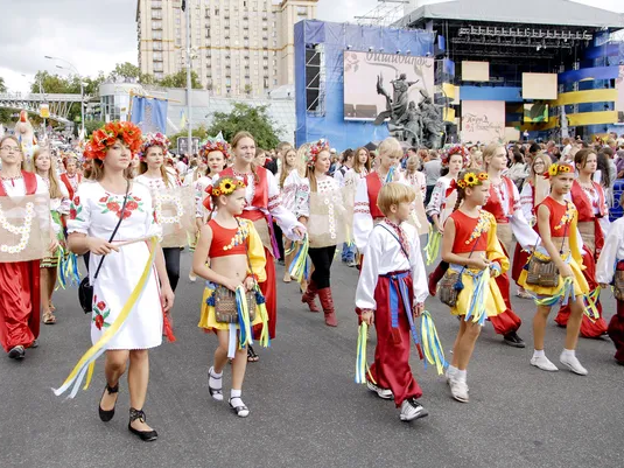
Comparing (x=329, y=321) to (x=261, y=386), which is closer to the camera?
(x=261, y=386)

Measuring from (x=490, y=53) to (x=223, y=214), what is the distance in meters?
50.5

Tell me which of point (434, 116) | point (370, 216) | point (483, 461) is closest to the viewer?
point (483, 461)

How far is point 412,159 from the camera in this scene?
1056cm

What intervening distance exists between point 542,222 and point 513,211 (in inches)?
32.8

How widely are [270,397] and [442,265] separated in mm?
2476

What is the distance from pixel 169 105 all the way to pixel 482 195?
69.5 meters

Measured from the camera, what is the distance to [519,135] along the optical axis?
5504 cm

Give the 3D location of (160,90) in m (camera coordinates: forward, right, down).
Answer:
(71.45, -17.39, -16.45)

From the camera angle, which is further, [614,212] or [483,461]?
[614,212]

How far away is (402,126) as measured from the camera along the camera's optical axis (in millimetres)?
36557

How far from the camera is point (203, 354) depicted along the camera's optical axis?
5689 millimetres

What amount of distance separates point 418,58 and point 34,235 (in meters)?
40.7

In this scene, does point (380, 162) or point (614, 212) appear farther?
point (614, 212)

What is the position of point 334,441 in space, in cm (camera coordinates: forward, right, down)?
(383, 14, 127)

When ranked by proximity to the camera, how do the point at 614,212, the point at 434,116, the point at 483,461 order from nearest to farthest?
the point at 483,461 < the point at 614,212 < the point at 434,116

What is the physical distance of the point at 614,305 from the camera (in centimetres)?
743

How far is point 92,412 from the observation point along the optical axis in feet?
14.3

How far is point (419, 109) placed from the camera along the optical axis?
38.6 meters

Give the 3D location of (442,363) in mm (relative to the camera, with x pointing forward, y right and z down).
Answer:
(4342, 906, 898)

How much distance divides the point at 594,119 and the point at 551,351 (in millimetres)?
48656

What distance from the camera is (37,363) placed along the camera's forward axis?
215 inches

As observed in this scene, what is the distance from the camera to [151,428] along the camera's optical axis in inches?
153
